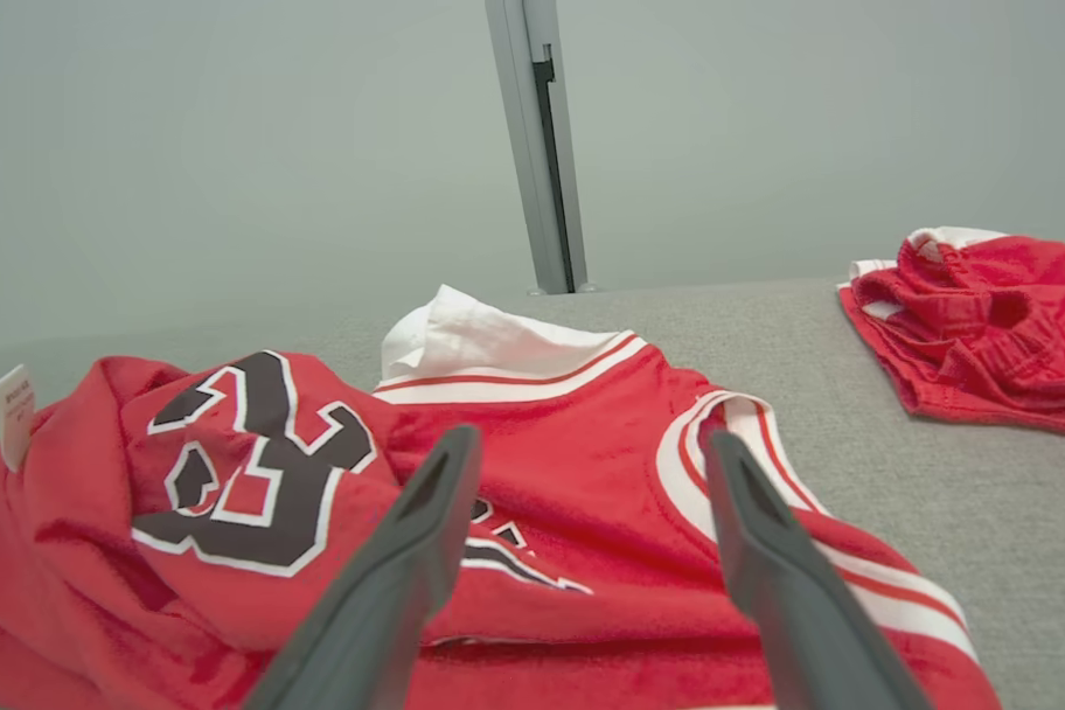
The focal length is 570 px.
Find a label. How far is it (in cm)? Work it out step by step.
Position in the image: (12, 395)
Edge pixels: (8, 374), (24, 458)
Size in pixels = √((24 − 8)² + (458 − 374)²) = 86 px
Real size ≈ 2.8 cm
Distance from the camera = focal length × real size ÷ size in pixels = 570 × 2.8 ÷ 86 = 18.6 cm
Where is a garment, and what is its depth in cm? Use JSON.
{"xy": [1029, 334], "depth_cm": 22.6}
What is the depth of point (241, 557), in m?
0.149
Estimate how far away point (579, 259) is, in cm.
67.8
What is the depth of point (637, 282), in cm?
68.7
